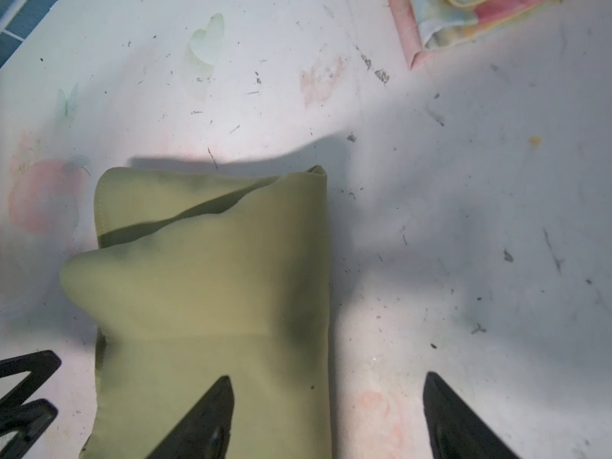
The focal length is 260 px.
**I'd like the distance from the camera to point (x=501, y=303). No need to be exact.**
Around 104mm.

**which one is more distant point (x=603, y=407) or point (x=28, y=51)**
Point (x=28, y=51).

**How far apart are point (x=419, y=245) and point (x=241, y=113) in real space, point to point? No need to be exact.**
Around 137mm.

